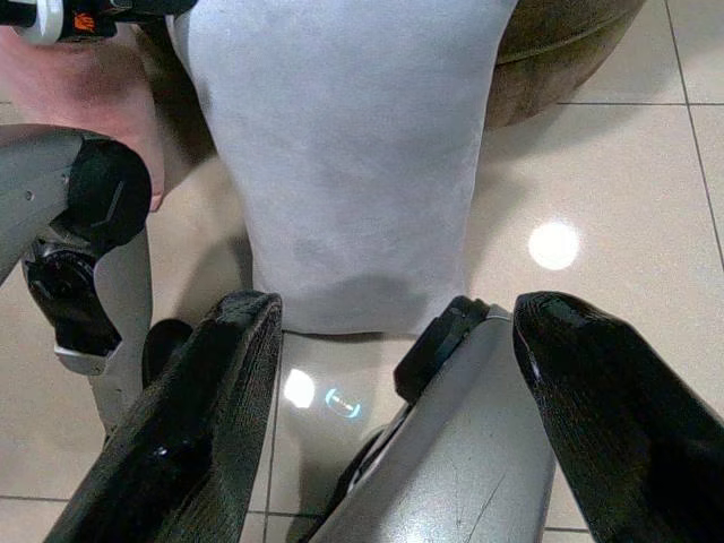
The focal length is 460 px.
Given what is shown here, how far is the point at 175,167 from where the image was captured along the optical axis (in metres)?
0.665

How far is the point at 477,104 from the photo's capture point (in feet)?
1.137

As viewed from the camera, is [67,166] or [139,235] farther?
[139,235]

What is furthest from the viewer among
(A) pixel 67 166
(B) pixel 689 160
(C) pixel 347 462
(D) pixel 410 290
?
(B) pixel 689 160

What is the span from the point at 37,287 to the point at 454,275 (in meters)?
0.371

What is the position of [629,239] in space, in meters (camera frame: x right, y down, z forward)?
(0.360, -0.037, 0.607)

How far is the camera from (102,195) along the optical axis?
33.7 cm

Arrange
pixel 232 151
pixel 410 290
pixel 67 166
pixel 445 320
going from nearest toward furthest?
1. pixel 445 320
2. pixel 67 166
3. pixel 232 151
4. pixel 410 290

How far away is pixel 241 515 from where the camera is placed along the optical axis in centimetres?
7.6

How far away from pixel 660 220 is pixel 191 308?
63.7 centimetres

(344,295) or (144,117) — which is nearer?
(344,295)

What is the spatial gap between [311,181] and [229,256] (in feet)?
0.980

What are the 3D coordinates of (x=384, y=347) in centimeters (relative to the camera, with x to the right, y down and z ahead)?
(3.2, 10.1, 57.4)

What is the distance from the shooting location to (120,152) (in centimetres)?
35.4

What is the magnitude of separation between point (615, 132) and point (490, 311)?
1.741 ft

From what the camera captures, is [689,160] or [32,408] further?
[689,160]

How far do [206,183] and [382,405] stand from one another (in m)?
0.391

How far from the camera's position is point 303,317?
51.6 centimetres

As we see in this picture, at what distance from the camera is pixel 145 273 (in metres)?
0.435

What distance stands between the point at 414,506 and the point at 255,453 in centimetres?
8.2

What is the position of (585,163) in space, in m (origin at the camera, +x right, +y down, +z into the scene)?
(0.320, -0.146, 0.646)

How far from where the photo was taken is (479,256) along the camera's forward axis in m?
0.600

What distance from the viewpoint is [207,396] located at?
0.207 ft
